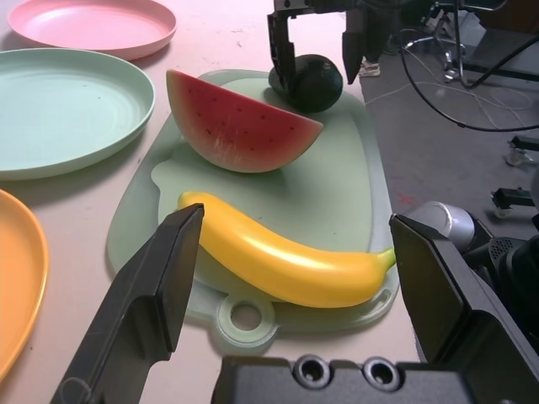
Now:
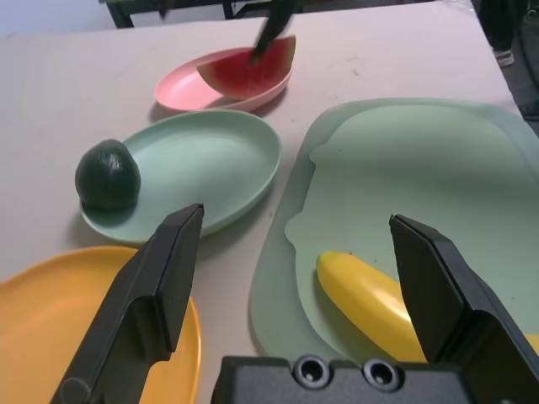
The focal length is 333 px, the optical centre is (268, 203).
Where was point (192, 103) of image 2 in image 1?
[60, 39]
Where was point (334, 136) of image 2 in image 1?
hidden
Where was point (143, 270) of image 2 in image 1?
on the gripper
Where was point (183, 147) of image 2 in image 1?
[44, 84]
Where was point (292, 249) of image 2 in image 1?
[157, 191]
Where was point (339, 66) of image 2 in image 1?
[225, 35]
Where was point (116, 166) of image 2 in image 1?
out of view
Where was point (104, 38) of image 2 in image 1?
out of view
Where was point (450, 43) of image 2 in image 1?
[323, 36]
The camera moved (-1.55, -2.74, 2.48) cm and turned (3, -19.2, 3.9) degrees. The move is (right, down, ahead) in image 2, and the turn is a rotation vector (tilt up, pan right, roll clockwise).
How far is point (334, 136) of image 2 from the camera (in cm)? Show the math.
Match in image 1: hidden, so can't triangulate
Estimated depth ≈ 35.7 cm
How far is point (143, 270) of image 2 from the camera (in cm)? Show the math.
Match in image 1: it moves with the camera, so can't triangulate
Estimated depth ≈ 8.5 cm
